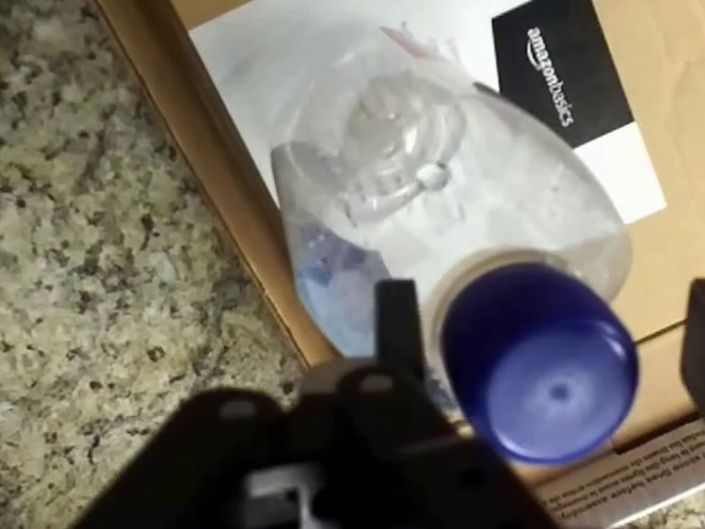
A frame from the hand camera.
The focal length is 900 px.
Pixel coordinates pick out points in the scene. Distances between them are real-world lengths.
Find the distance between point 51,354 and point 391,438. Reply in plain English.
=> About 11.1 inches.
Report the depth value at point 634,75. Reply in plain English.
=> About 12.1 inches from the camera.
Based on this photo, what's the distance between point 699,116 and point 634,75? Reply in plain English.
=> I'd say 1.2 inches.
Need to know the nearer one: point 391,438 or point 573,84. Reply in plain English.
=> Point 391,438 sits closer.
